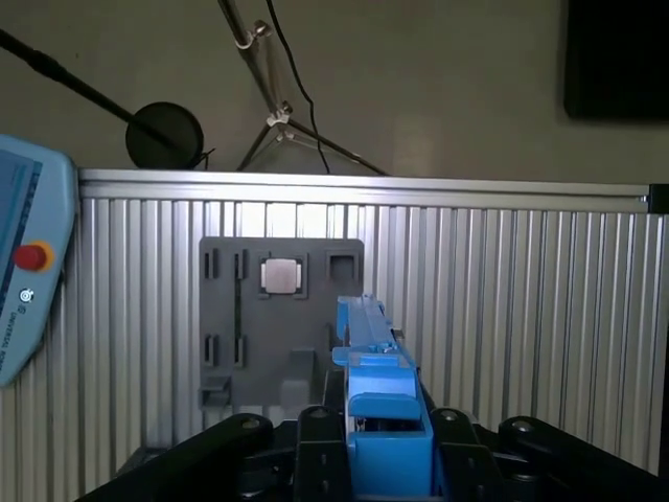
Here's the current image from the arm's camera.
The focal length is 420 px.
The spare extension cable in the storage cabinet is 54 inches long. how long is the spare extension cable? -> The spare extension cable is 54 inches long.
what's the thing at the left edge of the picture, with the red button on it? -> It's a light blue robot teach pendant, partly cut off by the edge of the frame.
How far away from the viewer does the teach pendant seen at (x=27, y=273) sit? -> 481 mm
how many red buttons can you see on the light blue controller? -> just one
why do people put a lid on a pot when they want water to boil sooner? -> The lid traps heat and steam, so the water warms up faster.
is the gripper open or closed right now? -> It looks closed, or nearly so, around the blue part in front of it.
